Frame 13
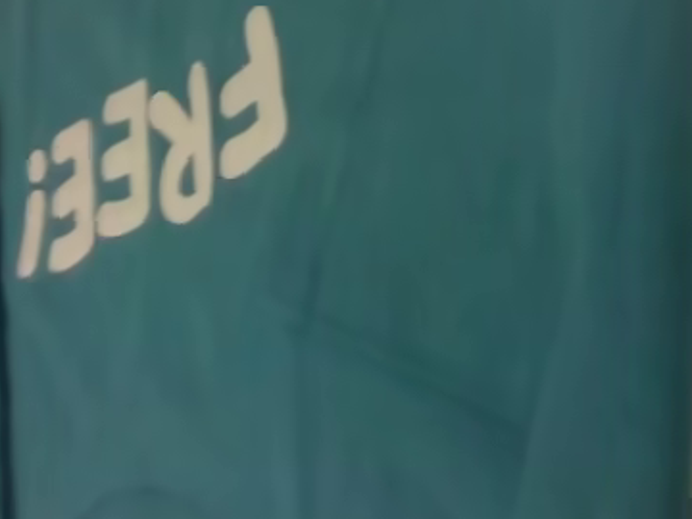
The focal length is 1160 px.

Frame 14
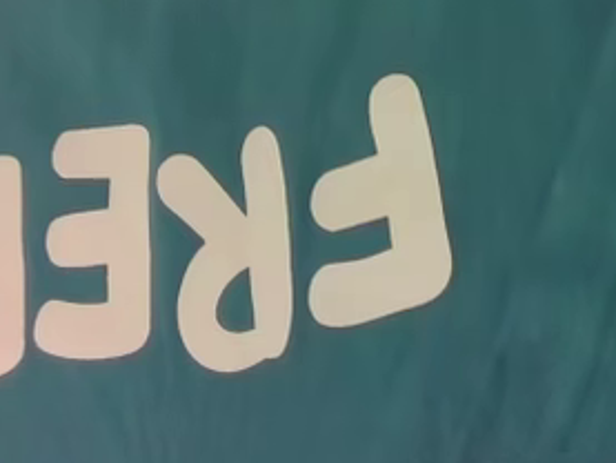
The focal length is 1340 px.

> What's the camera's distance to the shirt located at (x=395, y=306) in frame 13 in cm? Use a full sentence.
The estimated depth of the shirt located at (x=395, y=306) in frame 13 from the camera is 28.9 cm.
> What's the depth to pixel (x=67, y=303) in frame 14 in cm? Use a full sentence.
The camera is separated from pixel (x=67, y=303) in frame 14 by 32.3 cm.
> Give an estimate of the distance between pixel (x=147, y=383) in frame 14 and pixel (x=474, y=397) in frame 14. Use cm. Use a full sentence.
The segment joining pixel (x=147, y=383) in frame 14 and pixel (x=474, y=397) in frame 14 has a length of 8.3 cm.
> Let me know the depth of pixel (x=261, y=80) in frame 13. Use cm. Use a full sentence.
The image puts pixel (x=261, y=80) in frame 13 at a depth of 34.6 cm.
